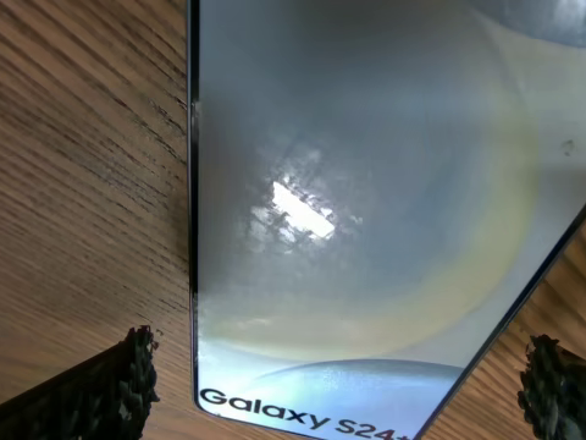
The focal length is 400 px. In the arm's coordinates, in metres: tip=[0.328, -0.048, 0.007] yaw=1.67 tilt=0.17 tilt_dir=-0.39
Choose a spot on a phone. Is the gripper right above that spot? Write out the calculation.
Phone: at (418, 133)
Where the gripper would land: (345, 313)
Gap right in the picture ≈ 0.013 m
Gap up in the picture ≈ 0.052 m
Picture right, in the arm's axes = (cos(yaw), sin(yaw)) = (cos(1.67), sin(1.67)) = (-0.099, 0.995)
Picture up, in the arm's axes = (-sin(yaw), cos(yaw)) = (-0.995, -0.099)
Move = gap right * picture right + gap up * picture up = 0.013 * (-0.099, 0.995) + 0.052 * (-0.995, -0.099) = (-0.053, 0.008) m
Target = tip + move = (0.328, -0.048) + (-0.053, 0.008) = (0.275, -0.040) m
Distance to move = sqrt((-0.053)^2 + 0.008^2) = 0.054 m
Lined up (within 0.02 m)? 0.054 >= 0.02, so no
